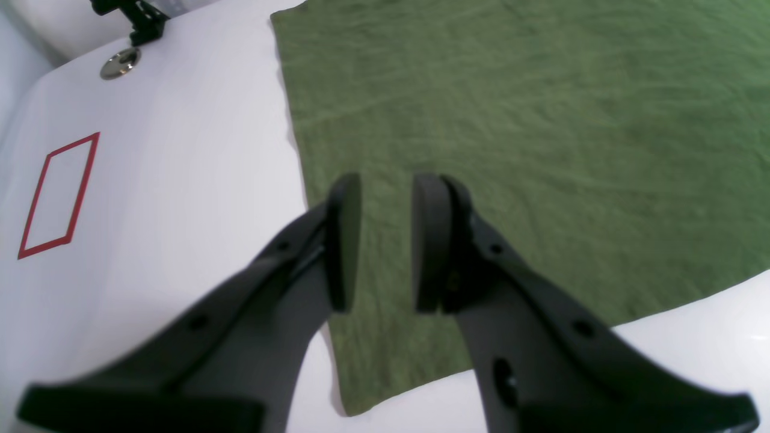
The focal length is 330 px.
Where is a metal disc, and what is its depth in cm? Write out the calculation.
Position in the image: (120, 64)
Opposite edges: (101, 78), (139, 51)
Apparent size = sqrt((139 - 101)**2 + (78 - 51)**2) = 47 px
Real size ~ 6.8 cm
Distance = focal length * real size / apparent size = 330 * 6.8 / 47 = 47.7 cm
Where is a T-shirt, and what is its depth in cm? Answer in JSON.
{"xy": [541, 119], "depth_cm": 27.9}
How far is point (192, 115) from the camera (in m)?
0.39
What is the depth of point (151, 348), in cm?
5.5
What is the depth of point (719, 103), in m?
0.25
